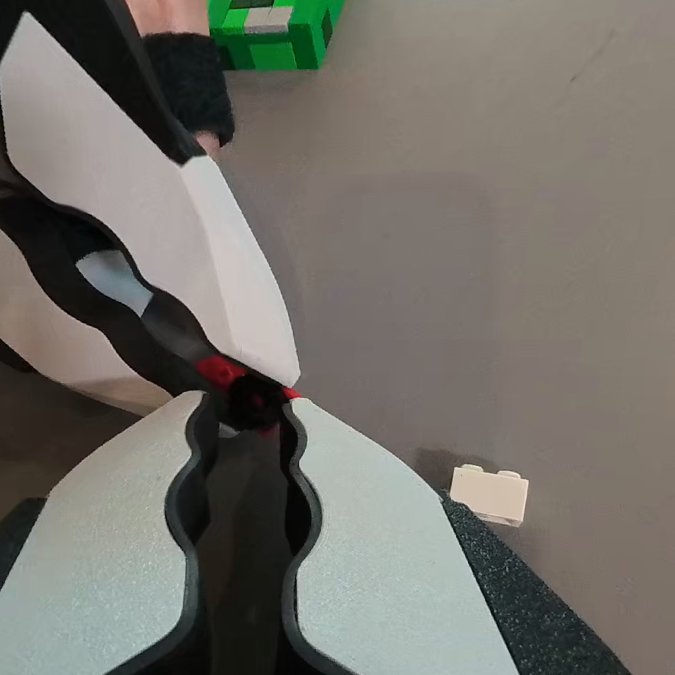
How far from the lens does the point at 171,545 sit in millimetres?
77

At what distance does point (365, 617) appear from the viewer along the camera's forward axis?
0.228ft

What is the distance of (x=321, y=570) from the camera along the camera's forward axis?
0.251 feet

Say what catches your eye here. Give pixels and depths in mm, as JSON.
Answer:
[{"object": "white brick", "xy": [489, 495], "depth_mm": 132}]

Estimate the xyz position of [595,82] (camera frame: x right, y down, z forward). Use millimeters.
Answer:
(70, -68, 194)

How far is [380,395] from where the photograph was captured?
0.515 ft

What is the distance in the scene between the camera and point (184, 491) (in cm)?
9.1

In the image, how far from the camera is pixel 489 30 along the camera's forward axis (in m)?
0.212

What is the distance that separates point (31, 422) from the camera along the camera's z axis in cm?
16.8

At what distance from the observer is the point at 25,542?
2.90 inches
